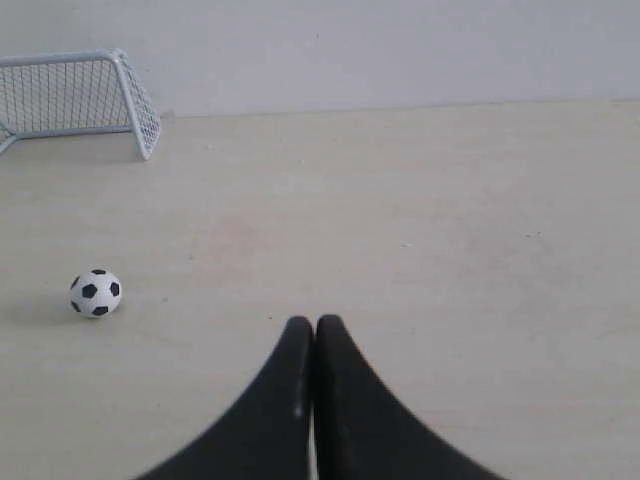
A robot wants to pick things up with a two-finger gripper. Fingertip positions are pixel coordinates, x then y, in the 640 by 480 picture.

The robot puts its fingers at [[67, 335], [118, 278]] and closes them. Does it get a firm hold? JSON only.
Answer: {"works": true}

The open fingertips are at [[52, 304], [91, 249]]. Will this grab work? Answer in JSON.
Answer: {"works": false, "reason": "misses"}

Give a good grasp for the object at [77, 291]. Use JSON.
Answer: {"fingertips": [[79, 340], [119, 276]]}

